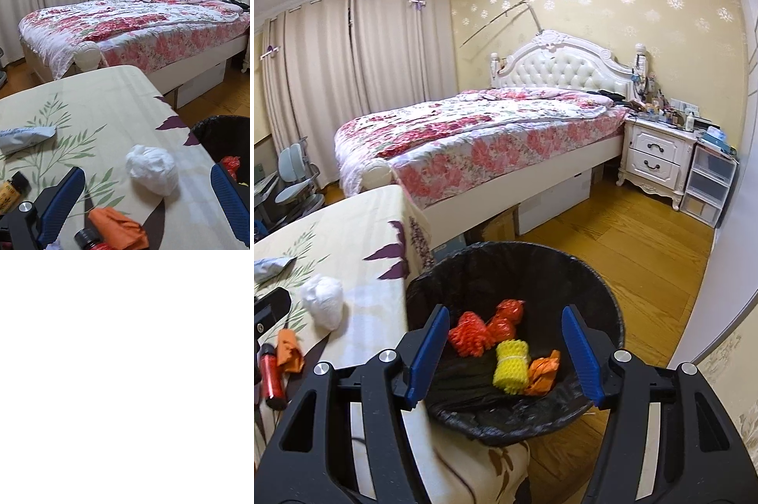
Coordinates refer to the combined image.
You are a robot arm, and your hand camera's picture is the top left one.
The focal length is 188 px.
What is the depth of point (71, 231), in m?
0.148
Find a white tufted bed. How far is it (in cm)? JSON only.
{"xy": [138, 32], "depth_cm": 73.0}
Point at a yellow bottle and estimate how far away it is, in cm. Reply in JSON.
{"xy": [5, 194], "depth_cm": 15.1}
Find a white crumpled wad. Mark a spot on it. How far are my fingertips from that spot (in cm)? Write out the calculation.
Where the fingertips would meet: pixel (145, 167), depth: about 13.1 cm
White crumpled wad: pixel (152, 169), depth: about 16.4 cm
Ahead = object depth - fingertip depth = 16.4 - 13.1 = 3.3 cm
Right of the fingertips: about 0.6 cm
Down from the fingertips: about 1.2 cm
Straight-line distance = sqrt(ahead^2 + right^2 + down^2) = sqrt(3.3^2 + 0.6^2 + 1.2^2) = 3.6 cm
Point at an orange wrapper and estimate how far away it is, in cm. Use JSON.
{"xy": [119, 230], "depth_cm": 13.9}
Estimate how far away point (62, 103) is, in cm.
31.0
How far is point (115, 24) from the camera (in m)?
0.705
